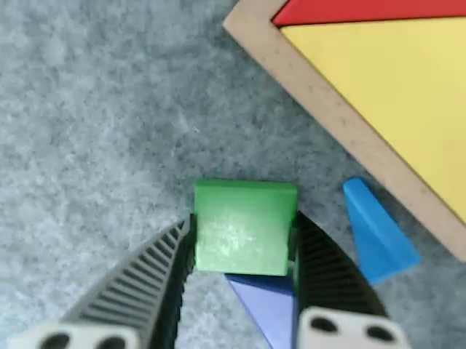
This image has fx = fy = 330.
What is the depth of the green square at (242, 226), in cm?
11.4
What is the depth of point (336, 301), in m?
0.081
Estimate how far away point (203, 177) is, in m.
0.120
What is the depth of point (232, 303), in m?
0.140
